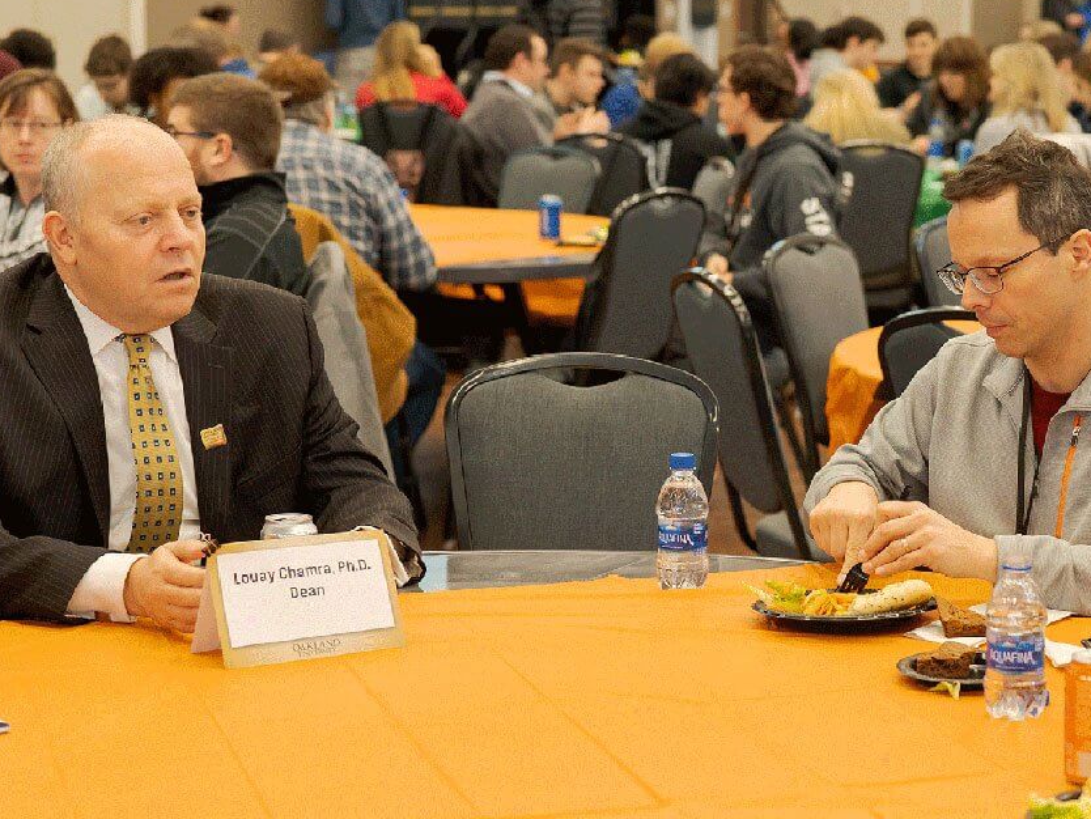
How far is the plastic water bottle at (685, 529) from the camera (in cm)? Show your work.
Edges: (682, 452), (681, 588)
True size ~ 18.5 cm
Apparent size = sqrt((682 - 681)**2 + (588 - 452)**2) = 136 px
Focal length ~ 1890 px
Distance = focal length * true size / apparent size = 1890 * 18.5 / 136 = 257.1 cm
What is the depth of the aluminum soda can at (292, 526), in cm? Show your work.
Edges: (260, 532), (317, 527)
True size ~ 6.9 cm
Apparent size = sqrt((317 - 260)**2 + (532 - 527)**2) = 57 px
Distance = focal length * true size / apparent size = 1890 * 6.9 / 57 = 228.8 cm
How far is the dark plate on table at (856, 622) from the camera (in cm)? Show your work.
Edges: (754, 611), (936, 609)
True size ~ 22.1 cm
Apparent size = sqrt((936 - 754)**2 + (611 - 609)**2) = 182 px
Distance = focal length * true size / apparent size = 1890 * 22.1 / 182 = 229.5 cm
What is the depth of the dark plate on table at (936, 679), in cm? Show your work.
Edges: (896, 667), (985, 673)
True size ~ 9.8 cm
Apparent size = sqrt((985 - 896)**2 + (673 - 667)**2) = 89 px
Distance = focal length * true size / apparent size = 1890 * 9.8 / 89 = 208.1 cm
